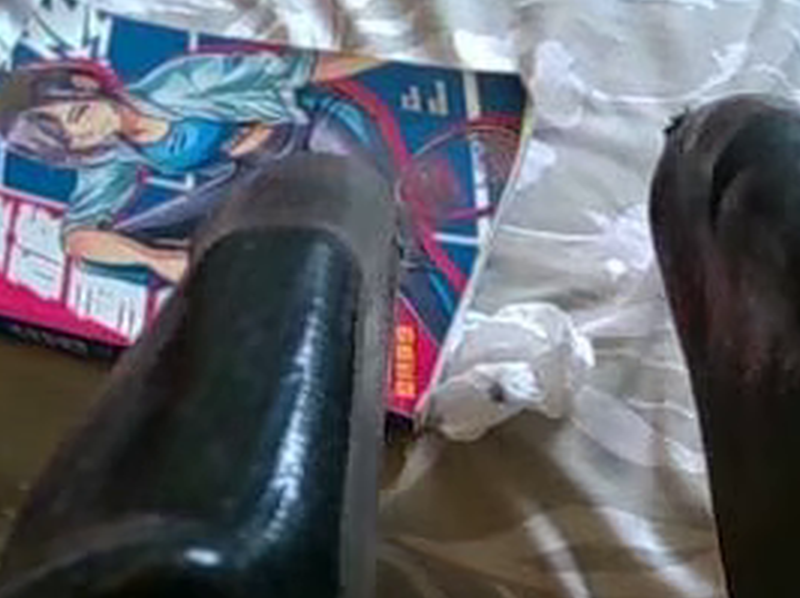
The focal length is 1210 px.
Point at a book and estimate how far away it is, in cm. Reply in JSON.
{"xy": [70, 193], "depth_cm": 46.4}
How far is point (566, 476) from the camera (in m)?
0.418
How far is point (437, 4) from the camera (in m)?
0.543
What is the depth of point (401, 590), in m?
0.429
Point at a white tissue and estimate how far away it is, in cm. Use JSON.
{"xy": [524, 359], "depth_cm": 41.2}
